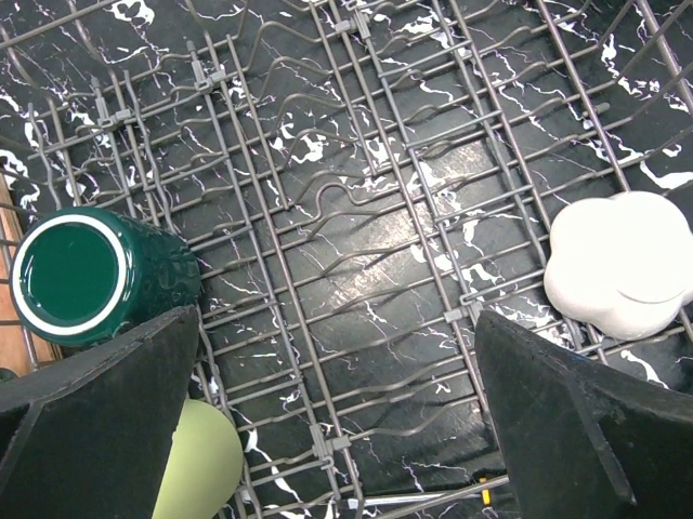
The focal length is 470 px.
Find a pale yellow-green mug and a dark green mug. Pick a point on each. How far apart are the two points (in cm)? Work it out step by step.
Pale yellow-green mug: at (203, 473), depth ≈ 27.0 cm
Dark green mug: at (106, 270), depth ≈ 26.3 cm
Gap across the image ≈ 12.9 cm
Depth gap = 27.0 - 26.3 = 0.7 cm
Total distance = √(gap across the image² + depth gap²) = √(12.9² + 0.7²) = 12.9 cm
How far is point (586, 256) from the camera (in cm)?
29.0
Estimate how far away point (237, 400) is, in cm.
33.4
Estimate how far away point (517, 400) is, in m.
0.116
